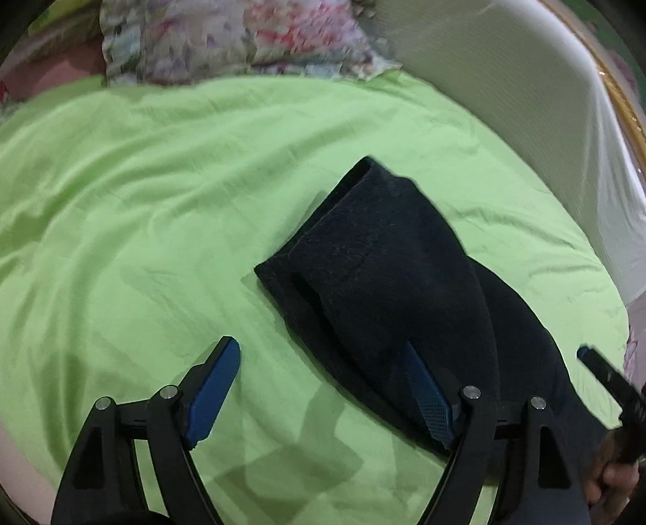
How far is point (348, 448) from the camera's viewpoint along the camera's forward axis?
0.115m

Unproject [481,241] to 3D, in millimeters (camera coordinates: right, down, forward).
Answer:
(170, -24, 234)

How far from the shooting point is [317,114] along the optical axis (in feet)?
0.802

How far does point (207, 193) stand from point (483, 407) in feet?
0.628

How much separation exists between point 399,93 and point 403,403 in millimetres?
427

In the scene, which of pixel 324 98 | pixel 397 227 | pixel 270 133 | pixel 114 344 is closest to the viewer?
pixel 114 344

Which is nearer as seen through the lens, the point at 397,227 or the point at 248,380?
the point at 248,380

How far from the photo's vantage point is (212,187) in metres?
0.164

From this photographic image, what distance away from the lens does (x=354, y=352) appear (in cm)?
12.6

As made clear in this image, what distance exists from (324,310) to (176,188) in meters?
0.133

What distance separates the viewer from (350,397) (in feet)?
0.424

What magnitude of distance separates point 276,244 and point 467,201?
227 millimetres

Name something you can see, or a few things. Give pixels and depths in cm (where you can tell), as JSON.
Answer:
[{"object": "dark navy pants", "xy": [388, 263], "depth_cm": 13.9}, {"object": "white padded headboard", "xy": [511, 98]}, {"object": "light green bedsheet", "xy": [140, 201], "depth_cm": 14.2}]

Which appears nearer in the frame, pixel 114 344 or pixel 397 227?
pixel 114 344

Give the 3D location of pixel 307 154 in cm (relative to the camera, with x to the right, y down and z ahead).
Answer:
(-1.4, -9.5, 21.0)

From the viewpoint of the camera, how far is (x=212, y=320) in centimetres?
12.7

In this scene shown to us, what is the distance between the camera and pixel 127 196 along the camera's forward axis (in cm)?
14.0

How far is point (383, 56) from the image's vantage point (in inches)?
14.35
